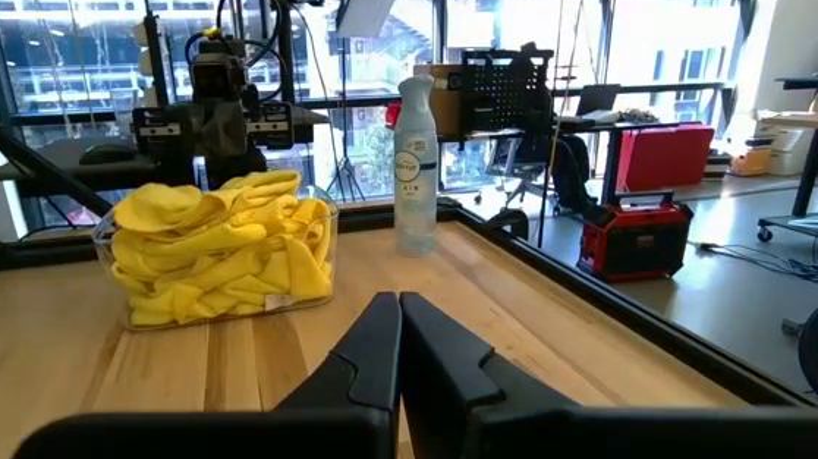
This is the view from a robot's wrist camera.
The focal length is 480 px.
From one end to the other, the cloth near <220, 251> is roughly 23.0 cm.
